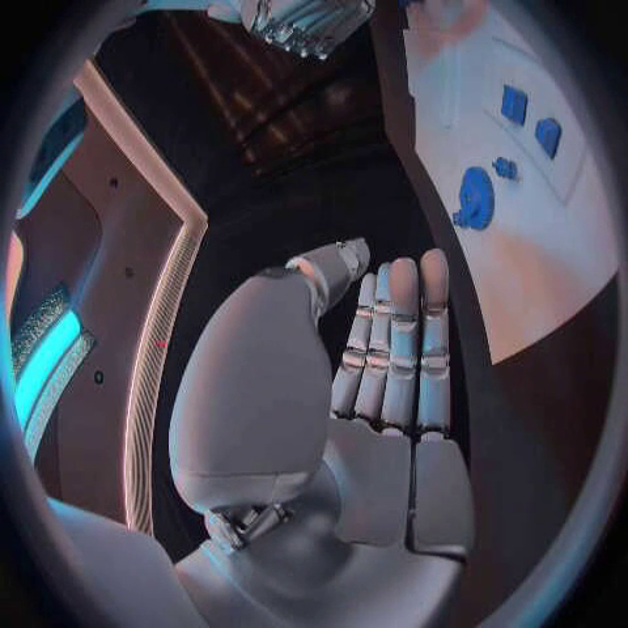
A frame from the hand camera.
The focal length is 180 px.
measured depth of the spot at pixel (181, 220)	133 cm
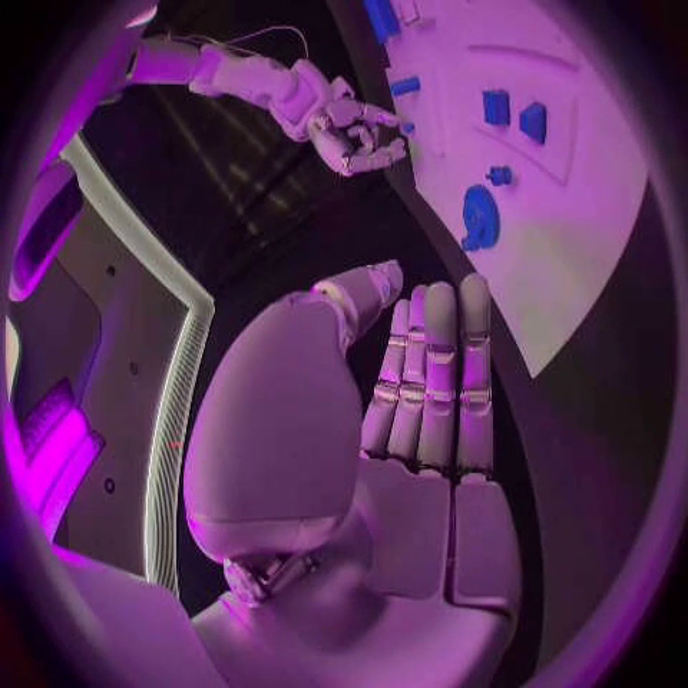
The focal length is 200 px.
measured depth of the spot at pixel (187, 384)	119 cm
